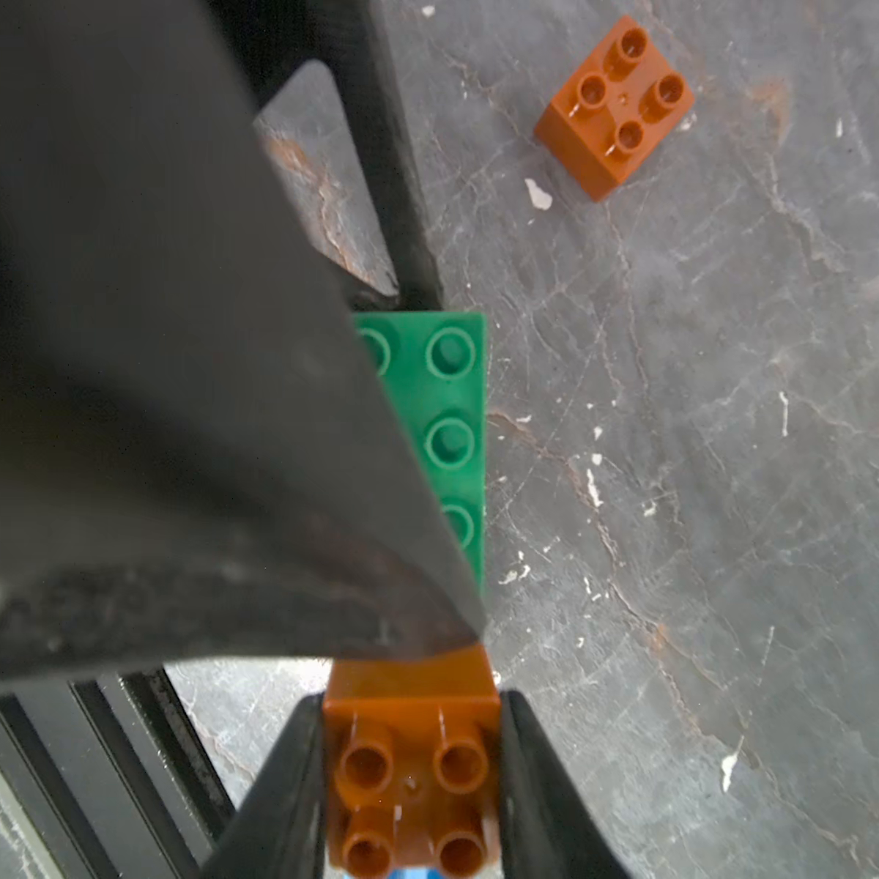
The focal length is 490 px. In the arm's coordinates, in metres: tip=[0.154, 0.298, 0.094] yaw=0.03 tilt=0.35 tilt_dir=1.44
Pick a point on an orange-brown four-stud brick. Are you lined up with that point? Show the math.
Orange-brown four-stud brick: at (412, 760)
Going straight down, the gripper lands at: (412, 719)
Gap right in the image ≈ -0.001 m
Gap up in the image ≈ 0.002 m
Image right, in the arm's axes = (cos(yaw), sin(yaw)) = (cos(0.03), sin(0.03)) = (1.000, 0.030)
Image up, in the arm's axes = (-sin(yaw), cos(yaw)) = (-0.030, 1.000)
Move = gap right × image right + gap up × image up = -0.001 × (1.000, 0.030) + 0.002 × (-0.030, 1.000) = (-0.001, 0.002) m
Goal = tip + move = (0.154, 0.298) + (-0.001, 0.002) = (0.153, 0.300) m
Distance to move = √((-0.001)² + 0.002²) = 0.002 m
Lined up (within 0.02 m)? 0.002 < 0.02, so yes
